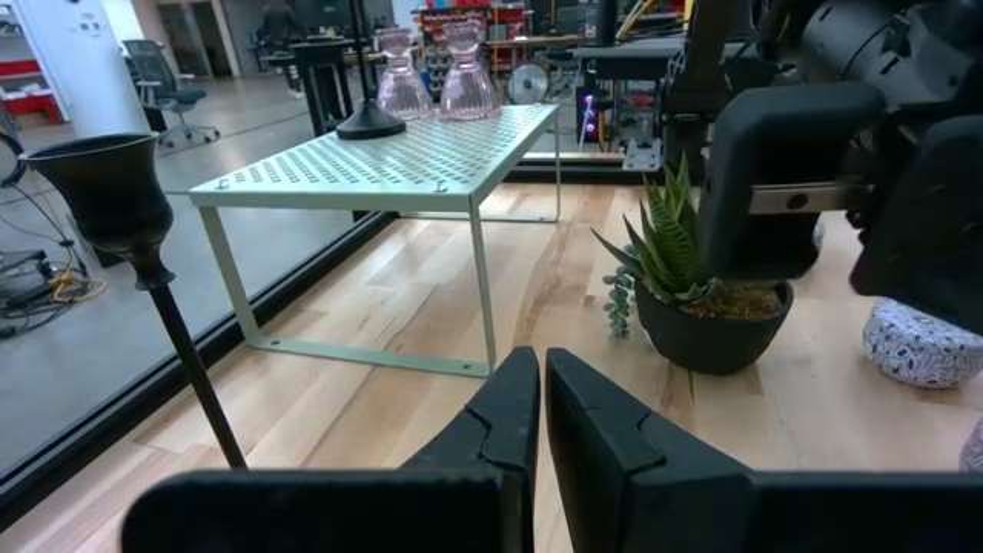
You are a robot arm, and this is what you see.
What's the spacing between the jaw tips and the dark pot near [695, 300]?
10.2 inches
